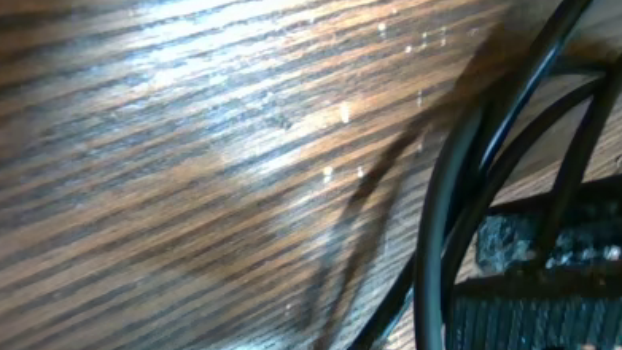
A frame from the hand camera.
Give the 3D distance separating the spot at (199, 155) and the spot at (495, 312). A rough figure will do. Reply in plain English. I'd say 2 inches.
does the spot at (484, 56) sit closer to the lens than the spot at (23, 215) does No.
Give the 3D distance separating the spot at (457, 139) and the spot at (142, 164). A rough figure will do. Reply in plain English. Looks like 2 inches.
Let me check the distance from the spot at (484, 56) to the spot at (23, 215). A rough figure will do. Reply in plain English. approx 3 inches
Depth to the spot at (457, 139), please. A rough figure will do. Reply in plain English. It's 4 inches away.
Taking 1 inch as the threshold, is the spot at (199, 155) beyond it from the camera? Yes.
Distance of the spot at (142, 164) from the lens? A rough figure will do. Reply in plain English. 3 inches, roughly.
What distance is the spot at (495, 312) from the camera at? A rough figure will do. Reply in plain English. Close to 3 inches.
